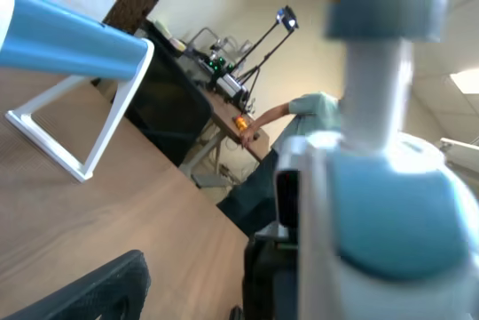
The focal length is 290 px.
(1) The blue-barred stand at [70, 50]: left or right of the hand?
Solution: left
(2) Does pointing the jaws straight at the blue-barred stand at [70, 50] require an upward or a downward shift in the gripper camera image?
Solution: up
(3) What forward advance puts the fingertips level with the blue-barred stand at [70, 50]?
Solution: 27.3 centimeters
